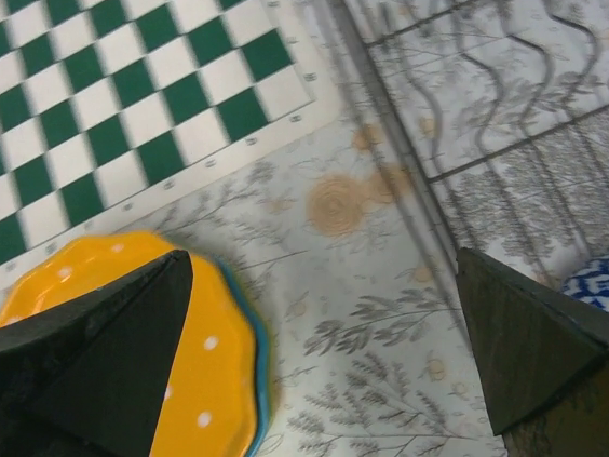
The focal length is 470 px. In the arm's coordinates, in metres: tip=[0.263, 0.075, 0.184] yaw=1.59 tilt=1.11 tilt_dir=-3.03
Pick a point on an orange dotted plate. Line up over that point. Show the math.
Orange dotted plate: at (207, 421)
Where the gripper would land: (375, 287)
Gap right in the image ≈ -0.098 m
Gap up in the image ≈ -0.081 m
Image right, in the arm's axes = (cos(yaw), sin(yaw)) = (cos(1.59), sin(1.59)) = (-0.019, 1.000)
Image up, in the arm's axes = (-sin(yaw), cos(yaw)) = (-1.000, -0.019)
Move = gap right · image right + gap up · image up = -0.098 · (-0.019, 1.000) + (-0.081) · (-1.000, -0.019) = (0.083, -0.096) m
Goal = tip + move = (0.263, 0.075) + (0.083, -0.096) = (0.346, -0.021) m
Length of the move = √(0.083² + (-0.096)²) = 0.127 m
Lined up before the move (within 0.02 m)? 0.127 ≥ 0.02, so no
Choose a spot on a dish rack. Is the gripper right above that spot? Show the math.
Dish rack: at (564, 67)
Where the gripper would land: (375, 287)
Gap right in the image ≈ 0.138 m
Gap up in the image ≈ 0.150 m
Image right, in the arm's axes = (cos(yaw), sin(yaw)) = (cos(1.59), sin(1.59)) = (-0.019, 1.000)
Image up, in the arm's axes = (-sin(yaw), cos(yaw)) = (-1.000, -0.019)
Move = gap right · image right + gap up · image up = 0.138 · (-0.019, 1.000) + 0.150 · (-1.000, -0.019) = (-0.153, 0.135) m
Goal = tip + move = (0.263, 0.075) + (-0.153, 0.135) = (0.110, 0.210) m
Length of the move = √((-0.153)² + 0.135²) = 0.204 m
Lined up (within 0.02 m)? 0.204 ≥ 0.02, so no
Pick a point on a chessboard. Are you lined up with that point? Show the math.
Chessboard: at (127, 68)
Where the gripper would land: (375, 287)
Gap right in the image ≈ -0.203 m
Gap up in the image ≈ 0.185 m
Image right, in the arm's axes = (cos(yaw), sin(yaw)) = (cos(1.59), sin(1.59)) = (-0.019, 1.000)
Image up, in the arm's axes = (-sin(yaw), cos(yaw)) = (-1.000, -0.019)
Move = gap right · image right + gap up · image up = -0.203 · (-0.019, 1.000) + 0.185 · (-1.000, -0.019) = (-0.181, -0.207) m
Goal = tip + move = (0.263, 0.075) + (-0.181, -0.207) = (0.082, -0.132) m
Length of the move = √((-0.181)² + (-0.207)²) = 0.275 m
Lined up (within 0.02 m)? 0.275 ≥ 0.02, so no
